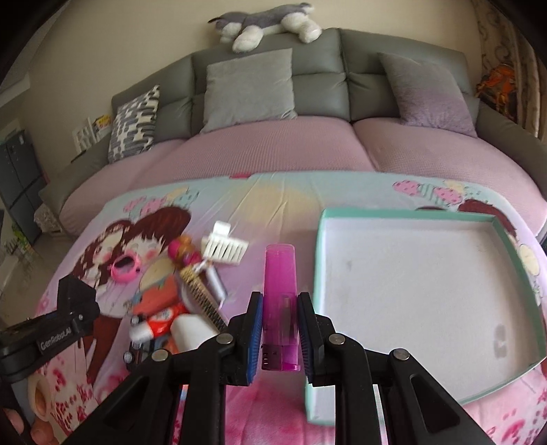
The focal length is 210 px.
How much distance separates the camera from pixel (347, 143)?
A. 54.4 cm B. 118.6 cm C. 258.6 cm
A
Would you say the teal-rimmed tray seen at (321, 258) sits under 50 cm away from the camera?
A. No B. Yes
B
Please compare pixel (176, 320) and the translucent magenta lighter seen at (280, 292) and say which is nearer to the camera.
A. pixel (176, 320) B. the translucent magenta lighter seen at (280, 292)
B
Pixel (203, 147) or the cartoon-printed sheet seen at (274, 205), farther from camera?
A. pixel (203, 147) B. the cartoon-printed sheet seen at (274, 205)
A
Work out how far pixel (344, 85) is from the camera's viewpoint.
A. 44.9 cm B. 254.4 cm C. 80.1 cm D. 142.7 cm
C
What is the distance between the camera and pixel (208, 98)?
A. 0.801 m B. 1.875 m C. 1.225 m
A
